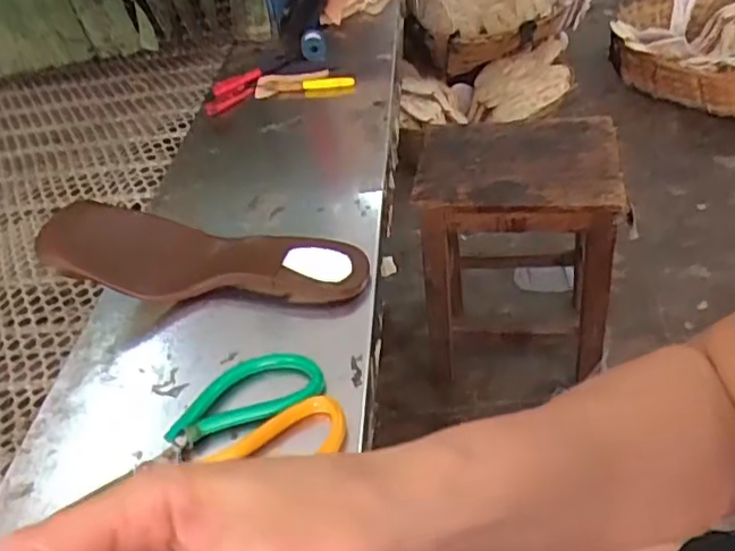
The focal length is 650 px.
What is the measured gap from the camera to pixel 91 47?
35.03 inches

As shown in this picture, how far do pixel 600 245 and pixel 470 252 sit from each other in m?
0.356

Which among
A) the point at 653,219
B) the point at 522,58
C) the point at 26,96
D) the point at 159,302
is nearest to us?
the point at 159,302

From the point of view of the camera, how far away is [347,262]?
50.8 centimetres

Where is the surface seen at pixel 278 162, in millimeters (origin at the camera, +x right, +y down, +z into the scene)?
(-91, -115, 664)

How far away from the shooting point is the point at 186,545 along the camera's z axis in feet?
0.616

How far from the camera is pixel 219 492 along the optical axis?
193 millimetres

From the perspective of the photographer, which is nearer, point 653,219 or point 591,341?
point 591,341

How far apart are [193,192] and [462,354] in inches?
31.43

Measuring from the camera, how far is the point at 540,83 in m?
1.762

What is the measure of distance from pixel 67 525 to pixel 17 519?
0.265 meters

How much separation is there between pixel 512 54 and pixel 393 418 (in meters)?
1.084

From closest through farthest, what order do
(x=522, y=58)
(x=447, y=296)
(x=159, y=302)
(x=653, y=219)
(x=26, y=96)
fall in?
1. (x=159, y=302)
2. (x=26, y=96)
3. (x=447, y=296)
4. (x=653, y=219)
5. (x=522, y=58)

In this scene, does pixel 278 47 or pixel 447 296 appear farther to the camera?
pixel 447 296

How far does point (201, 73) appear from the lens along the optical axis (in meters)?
0.886

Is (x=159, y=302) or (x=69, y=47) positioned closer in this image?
(x=159, y=302)

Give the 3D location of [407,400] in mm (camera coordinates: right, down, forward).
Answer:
(79, 247, 1288)

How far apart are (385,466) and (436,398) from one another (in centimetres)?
111.6

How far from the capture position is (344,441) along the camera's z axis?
15.78 inches

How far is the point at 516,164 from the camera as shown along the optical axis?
41.74 inches

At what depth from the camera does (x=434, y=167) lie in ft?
3.507

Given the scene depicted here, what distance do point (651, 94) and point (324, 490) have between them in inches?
78.01

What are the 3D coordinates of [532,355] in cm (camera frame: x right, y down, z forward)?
(33.5, 16.2, 132.6)
